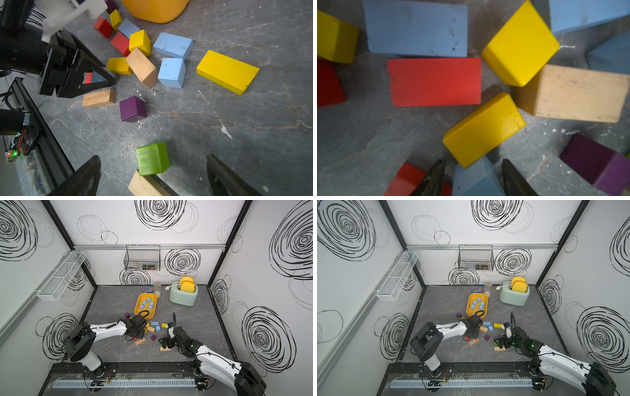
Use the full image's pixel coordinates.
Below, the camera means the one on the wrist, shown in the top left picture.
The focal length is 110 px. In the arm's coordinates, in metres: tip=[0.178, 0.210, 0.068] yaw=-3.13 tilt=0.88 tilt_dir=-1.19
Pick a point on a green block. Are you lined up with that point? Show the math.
Green block: pixel (152, 159)
Going straight down, the gripper lands at: (171, 152)
Error right in the image: about -0.016 m
Error up in the image: about -0.005 m
Image right, in the arm's axes = (cos(yaw), sin(yaw)) = (cos(-3.13), sin(-3.13)) = (-1.000, -0.012)
Image up, in the arm's axes = (-sin(yaw), cos(yaw)) = (0.012, -1.000)
Move = error right * image right + error up * image up = -0.016 * (-1.000, -0.012) + (-0.005) * (0.012, -1.000) = (0.016, 0.005) m
New position = tip + move = (0.178, 0.210) + (0.016, 0.005) = (0.194, 0.215) m
Length of the move = sqrt(0.016^2 + 0.005^2) = 0.017 m
Lined up (within 0.02 m)? 0.017 < 0.02, so yes
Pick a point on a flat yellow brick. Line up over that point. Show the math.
Flat yellow brick: pixel (226, 71)
Going straight down, the gripper lands at: (171, 152)
Error right in the image: about 0.077 m
Error up in the image: about 0.089 m
Image right, in the arm's axes = (cos(yaw), sin(yaw)) = (cos(-3.13), sin(-3.13)) = (-1.000, -0.012)
Image up, in the arm's axes = (-sin(yaw), cos(yaw)) = (0.012, -1.000)
Move = error right * image right + error up * image up = 0.077 * (-1.000, -0.012) + 0.089 * (0.012, -1.000) = (-0.076, -0.090) m
New position = tip + move = (0.178, 0.210) + (-0.076, -0.090) = (0.102, 0.120) m
Length of the move = sqrt((-0.076)^2 + (-0.090)^2) = 0.118 m
Lined up before the move (within 0.02 m)? 0.118 >= 0.02, so no
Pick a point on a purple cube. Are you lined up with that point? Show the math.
Purple cube: pixel (133, 109)
Going straight down, the gripper lands at: (171, 152)
Error right in the image: about -0.045 m
Error up in the image: about 0.053 m
Image right, in the arm's axes = (cos(yaw), sin(yaw)) = (cos(-3.13), sin(-3.13)) = (-1.000, -0.012)
Image up, in the arm's axes = (-sin(yaw), cos(yaw)) = (0.012, -1.000)
Move = error right * image right + error up * image up = -0.045 * (-1.000, -0.012) + 0.053 * (0.012, -1.000) = (0.046, -0.052) m
New position = tip + move = (0.178, 0.210) + (0.046, -0.052) = (0.224, 0.158) m
Length of the move = sqrt(0.046^2 + (-0.052)^2) = 0.069 m
Lined up (within 0.02 m)? 0.069 >= 0.02, so no
